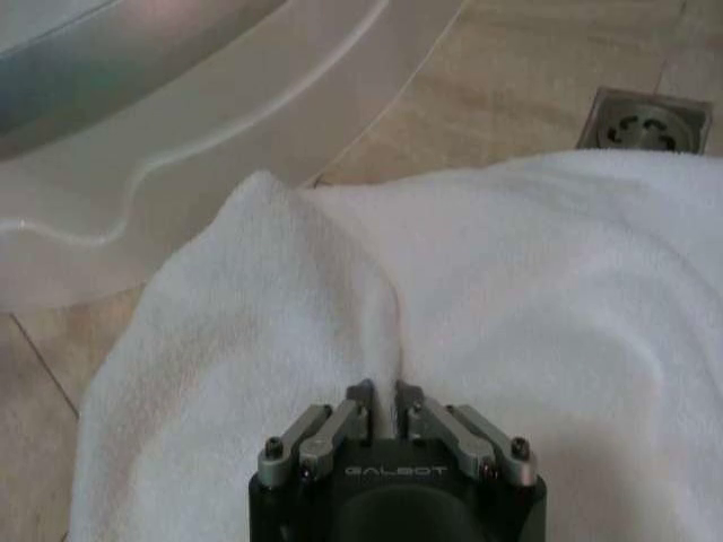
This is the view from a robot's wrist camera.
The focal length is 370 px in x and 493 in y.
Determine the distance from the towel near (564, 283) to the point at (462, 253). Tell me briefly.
0.065 m
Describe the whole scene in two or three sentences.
A black and grey robotic gripper holds a fold of a white towel above a beige tiled floor. A glossy, pale curved fixture, possibly a shower tray or bathtub, is at the upper left. A square metal floor drain is visible at the upper right.
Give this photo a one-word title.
Towel
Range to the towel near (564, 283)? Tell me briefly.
Depth: 0.231 m.
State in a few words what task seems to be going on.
Picking up or moving a white towel
